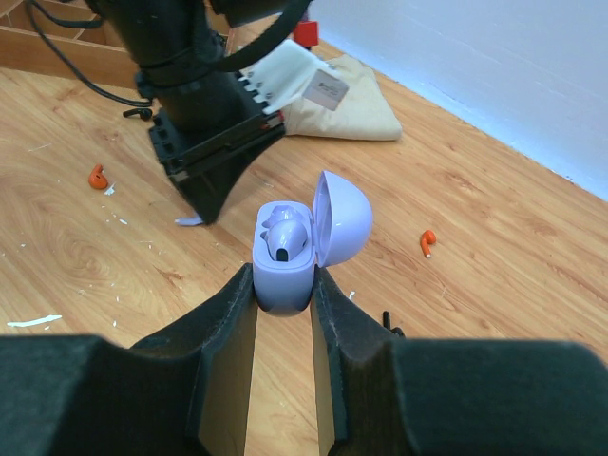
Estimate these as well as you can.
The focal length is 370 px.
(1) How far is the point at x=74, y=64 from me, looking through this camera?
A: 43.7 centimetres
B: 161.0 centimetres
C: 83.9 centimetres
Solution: A
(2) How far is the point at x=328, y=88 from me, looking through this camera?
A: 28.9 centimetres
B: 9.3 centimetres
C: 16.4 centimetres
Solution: A
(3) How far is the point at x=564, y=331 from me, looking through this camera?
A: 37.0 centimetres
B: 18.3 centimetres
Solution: A
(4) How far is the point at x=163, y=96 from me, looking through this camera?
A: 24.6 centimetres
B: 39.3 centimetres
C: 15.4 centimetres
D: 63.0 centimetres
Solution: A
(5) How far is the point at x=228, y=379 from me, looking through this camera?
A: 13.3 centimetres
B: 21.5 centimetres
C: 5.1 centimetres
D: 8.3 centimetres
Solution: D
